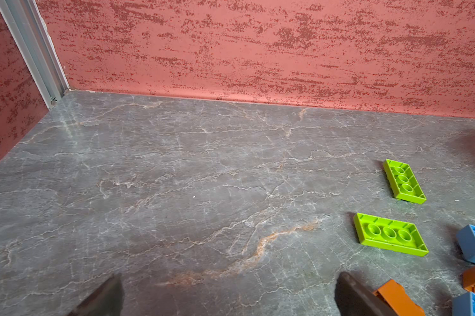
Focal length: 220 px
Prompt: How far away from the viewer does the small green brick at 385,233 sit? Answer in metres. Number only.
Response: 0.228

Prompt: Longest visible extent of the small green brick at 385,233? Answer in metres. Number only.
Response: 0.070

